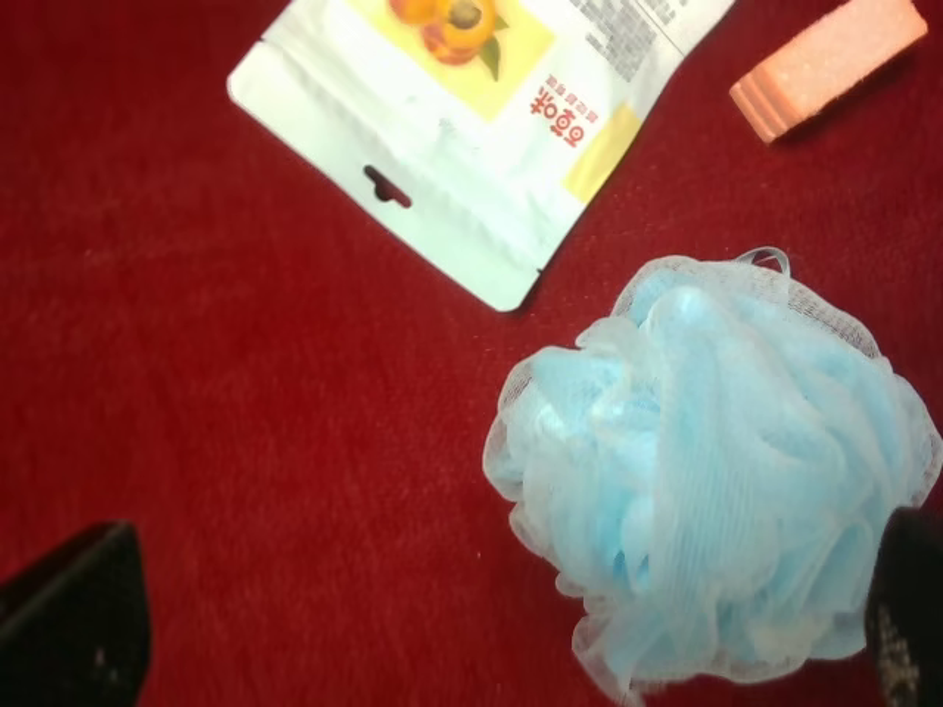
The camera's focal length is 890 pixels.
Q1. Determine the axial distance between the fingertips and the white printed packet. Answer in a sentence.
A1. Ignoring sideways offset, the white printed packet is ahead of the fingertips along the gripper's pointing direction by 25.4 cm.

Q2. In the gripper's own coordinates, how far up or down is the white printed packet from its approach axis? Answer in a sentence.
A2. Aligning the fingers with the white printed packet, as seen in the wrist camera, takes a vertical move of 2.9 cm up.

